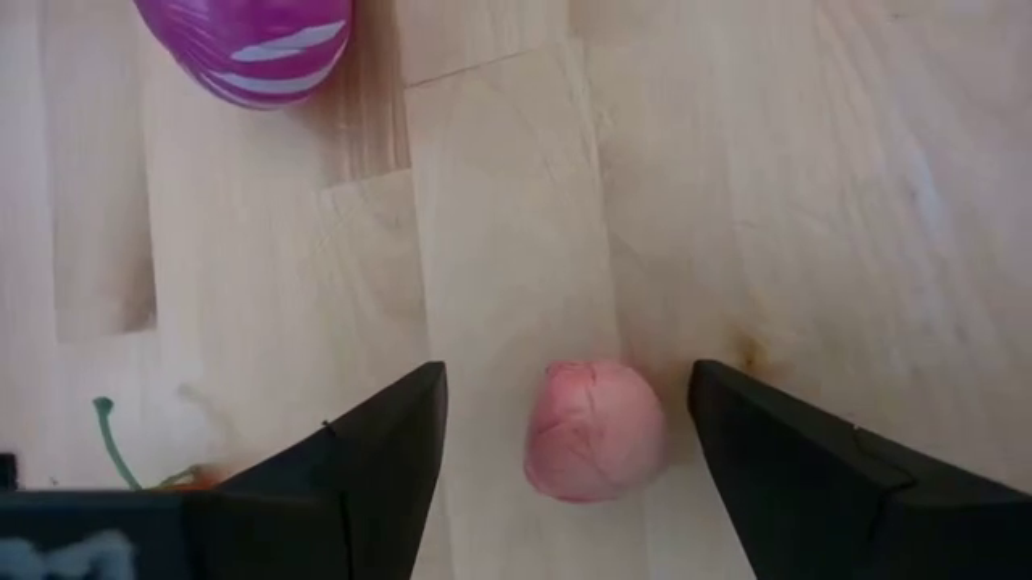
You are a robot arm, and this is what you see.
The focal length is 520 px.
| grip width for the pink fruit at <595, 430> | 26 mm. |
